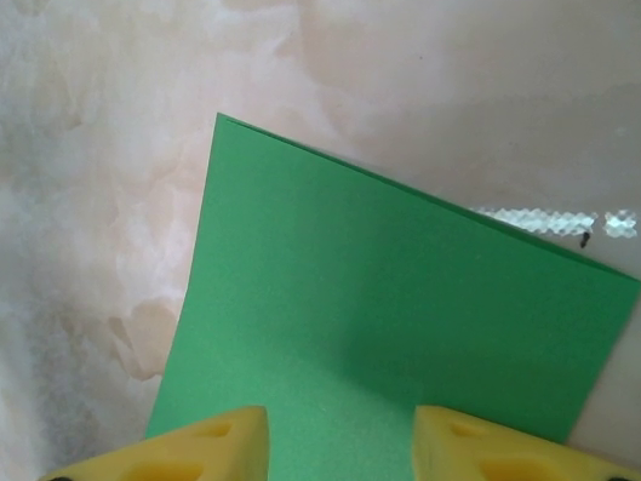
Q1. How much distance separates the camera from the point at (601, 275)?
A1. 7.0 centimetres

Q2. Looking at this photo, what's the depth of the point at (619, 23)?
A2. 6.6 centimetres

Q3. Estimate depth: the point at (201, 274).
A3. 12.9 centimetres

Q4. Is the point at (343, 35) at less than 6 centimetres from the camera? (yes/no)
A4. No

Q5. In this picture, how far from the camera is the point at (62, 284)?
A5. 18.1 centimetres

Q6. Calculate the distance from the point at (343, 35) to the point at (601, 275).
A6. 6.4 centimetres

